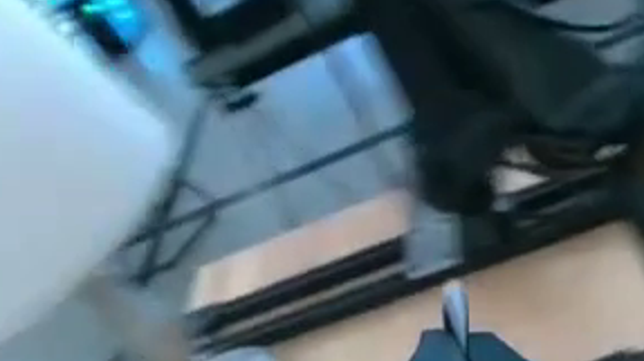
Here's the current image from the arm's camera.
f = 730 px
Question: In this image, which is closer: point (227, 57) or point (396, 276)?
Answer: Point (396, 276)

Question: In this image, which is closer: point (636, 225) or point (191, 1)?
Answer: Point (636, 225)

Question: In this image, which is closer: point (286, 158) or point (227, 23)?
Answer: Point (227, 23)

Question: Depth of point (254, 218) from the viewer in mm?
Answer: 2450 mm

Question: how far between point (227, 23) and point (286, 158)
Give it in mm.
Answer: 1564 mm

